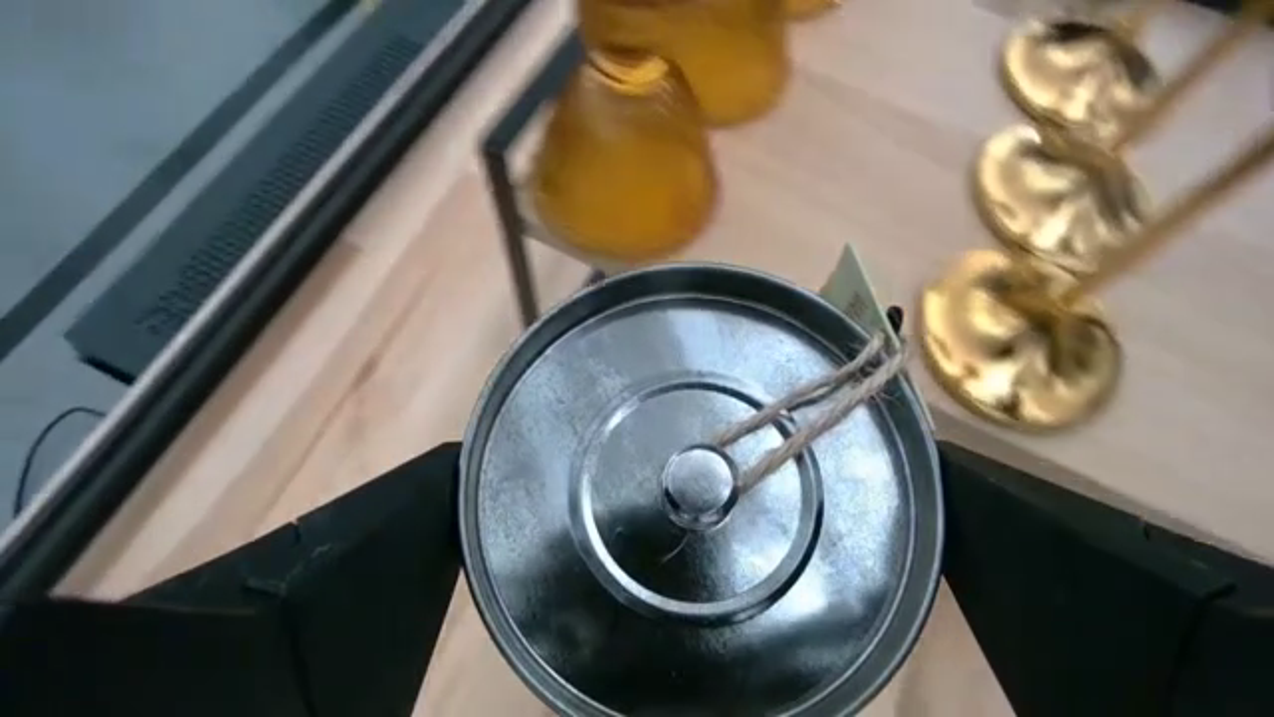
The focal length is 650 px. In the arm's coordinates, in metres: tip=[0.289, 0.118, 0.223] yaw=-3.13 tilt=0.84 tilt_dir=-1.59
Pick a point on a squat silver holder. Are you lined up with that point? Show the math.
Squat silver holder: at (697, 488)
Where the gripper would land if it went straight down: (701, 476)
Gap right in the picture ≈ -0.003 m
Gap up in the picture ≈ -0.006 m
Picture right, in the arm's axes = (cos(yaw), sin(yaw)) = (cos(-3.13), sin(-3.13)) = (-1.000, -0.012)
Picture up, in the arm's axes = (-sin(yaw), cos(yaw)) = (0.012, -1.000)
Move = gap right × picture right + gap up × picture up = -0.003 × (-1.000, -0.012) + (-0.006) × (0.012, -1.000) = (0.003, 0.006) m
Target = tip + move = (0.289, 0.118) + (0.003, 0.006) = (0.292, 0.124) m
Length of the move = √(0.003² + 0.006²) = 0.007 m
Lined up (within 0.02 m)? 0.007 < 0.02, so yes
